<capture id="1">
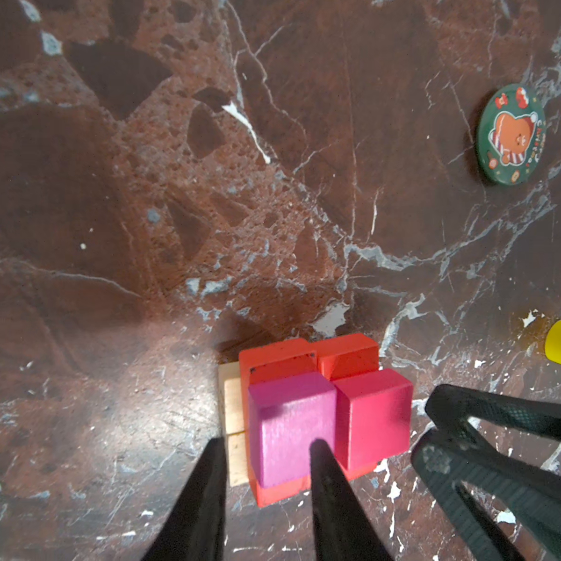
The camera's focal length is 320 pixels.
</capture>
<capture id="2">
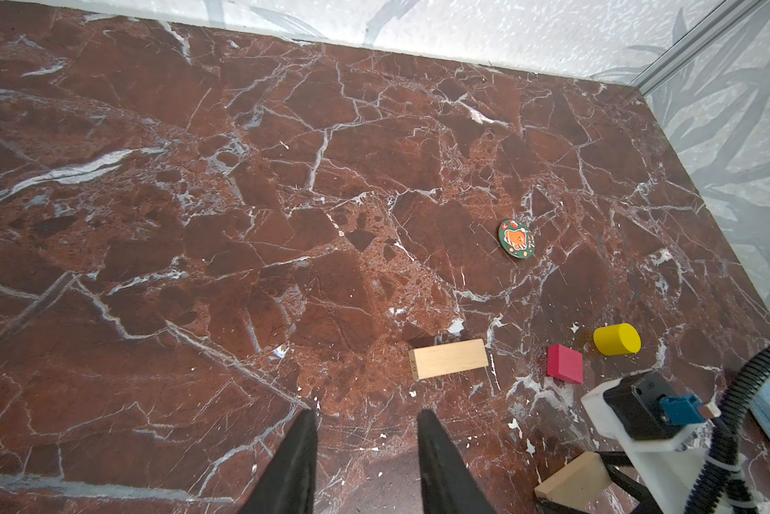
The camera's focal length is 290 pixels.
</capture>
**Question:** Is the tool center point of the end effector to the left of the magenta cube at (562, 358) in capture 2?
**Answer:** Yes

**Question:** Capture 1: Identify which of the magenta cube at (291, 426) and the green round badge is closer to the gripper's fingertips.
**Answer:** The magenta cube

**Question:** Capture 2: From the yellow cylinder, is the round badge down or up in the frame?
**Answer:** Up

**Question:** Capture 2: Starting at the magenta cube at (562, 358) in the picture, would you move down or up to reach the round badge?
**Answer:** Up

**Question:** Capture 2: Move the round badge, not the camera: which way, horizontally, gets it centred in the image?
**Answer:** Left

